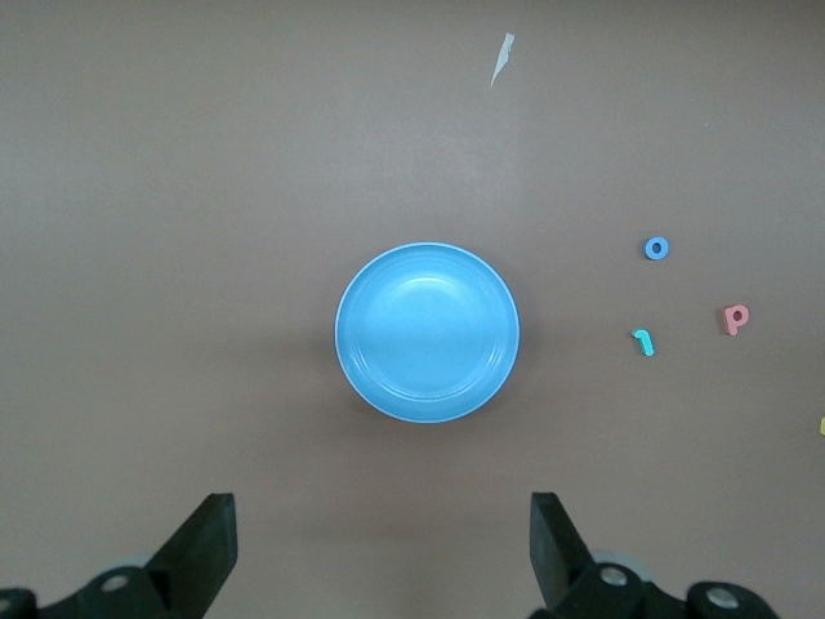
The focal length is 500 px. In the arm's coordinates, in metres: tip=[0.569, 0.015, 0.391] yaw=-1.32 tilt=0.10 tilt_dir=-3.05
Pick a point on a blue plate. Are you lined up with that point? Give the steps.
Blue plate: at (428, 316)
Going straight down, the gripper lands at: (412, 306)
Gap right in the image ≈ 0.017 m
Gap up in the image ≈ -0.011 m
Image right, in the arm's axes = (cos(yaw), sin(yaw)) = (cos(-1.32), sin(-1.32)) = (0.248, -0.969)
Image up, in the arm's axes = (-sin(yaw), cos(yaw)) = (0.969, 0.248)
Move = gap right × image right + gap up × image up = 0.017 × (0.248, -0.969) + (-0.011) × (0.969, 0.248) = (-0.006, -0.019) m
Goal = tip + move = (0.569, 0.015) + (-0.006, -0.019) = (0.563, -0.004) m
Distance to move = √((-0.006)² + (-0.019)²) = 0.01992 m
Lined up (within 0.02 m)? 0.01992 < 0.02, so yes
